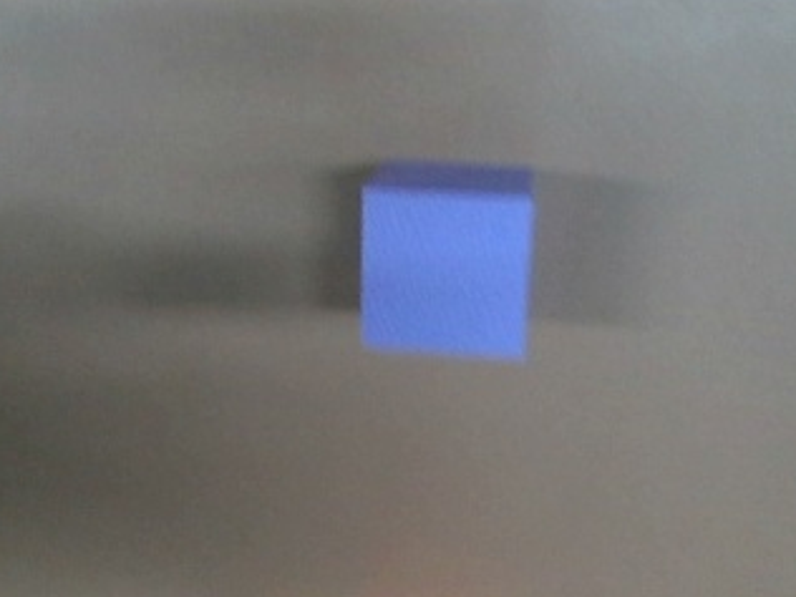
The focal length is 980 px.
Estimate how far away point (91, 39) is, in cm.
41.0
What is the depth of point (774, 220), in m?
0.383
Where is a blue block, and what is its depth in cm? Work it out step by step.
Position in the image: (449, 230)
Endpoints: (364, 258), (530, 263)
Apparent size = sqrt((530 - 364)^2 + (263 - 258)^2) = 166 px
Physical size: about 5.9 cm
Distance = focal length * physical size / apparent size = 980 * 5.9 / 166 = 34.8 cm
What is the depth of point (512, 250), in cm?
34.1
